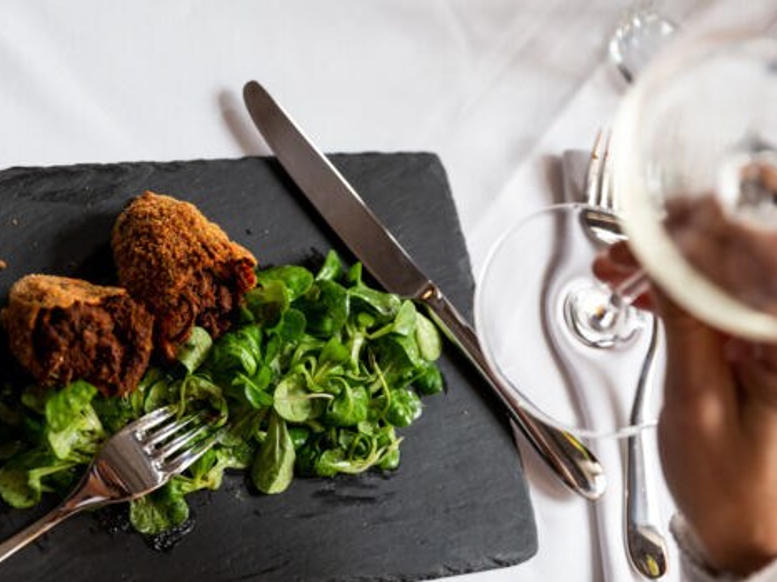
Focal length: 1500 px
What is the Euclidean distance between the lamb's lettuce salad at (x=249, y=382) and the breaded meat croquette at (x=180, y=267)?
~53mm
Taking depth into account, what's the distance between the table knife at (x=407, y=277) and the silver fork at (x=637, y=471)?
Looks like 131mm.
How far from the spot at pixel (x=359, y=185) is the spot at pixel (x=115, y=189)?
roughly 111mm
